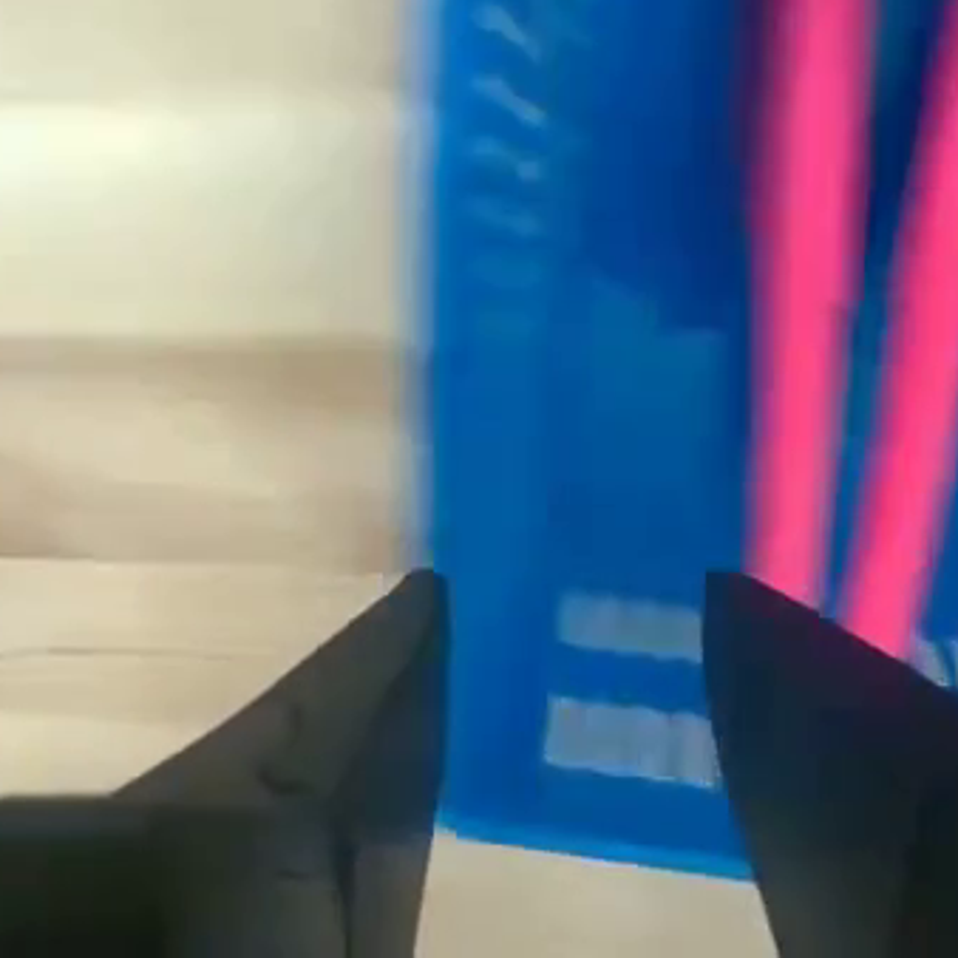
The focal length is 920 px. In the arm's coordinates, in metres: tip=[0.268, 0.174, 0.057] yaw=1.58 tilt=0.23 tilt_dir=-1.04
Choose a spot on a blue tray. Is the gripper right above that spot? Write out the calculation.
Blue tray: pixel (585, 364)
Where the gripper would land: (621, 402)
Offset right in the image ≈ -0.007 m
Offset up in the image ≈ 0.006 m
Image right, in the arm's axes = (cos(yaw), sin(yaw)) = (cos(1.58), sin(1.58)) = (-0.009, 1.000)
Image up, in the arm's axes = (-sin(yaw), cos(yaw)) = (-1.000, -0.009)
Move = offset right * image right + offset up * image up = -0.007 * (-0.009, 1.000) + 0.006 * (-1.000, -0.009) = (-0.006, -0.007) m
New position = tip + move = (0.268, 0.174) + (-0.006, -0.007) = (0.262, 0.167) m
Length of the move = sqrt((-0.006)^2 + (-0.007)^2) = 0.009 m
Lined up (within 0.02 m)? 0.009 < 0.02, so yes
